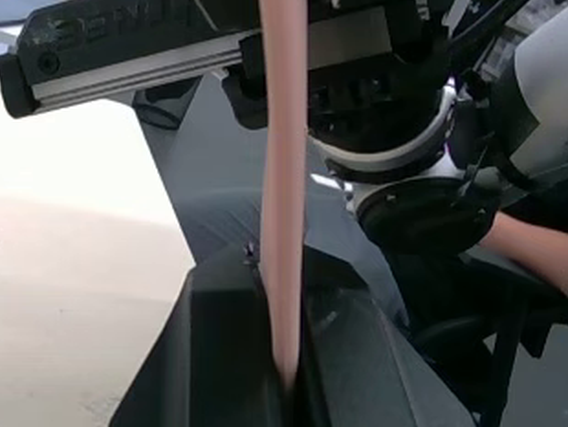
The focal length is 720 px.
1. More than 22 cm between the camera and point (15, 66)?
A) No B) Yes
A) No
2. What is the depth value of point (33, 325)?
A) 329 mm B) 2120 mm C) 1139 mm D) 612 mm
A) 329 mm
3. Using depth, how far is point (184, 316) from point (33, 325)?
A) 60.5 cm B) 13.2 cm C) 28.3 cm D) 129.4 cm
C) 28.3 cm
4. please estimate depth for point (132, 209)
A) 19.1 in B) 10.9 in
A) 19.1 in
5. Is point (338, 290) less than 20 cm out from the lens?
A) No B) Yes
B) Yes
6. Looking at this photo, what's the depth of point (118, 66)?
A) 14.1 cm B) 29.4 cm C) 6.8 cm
A) 14.1 cm
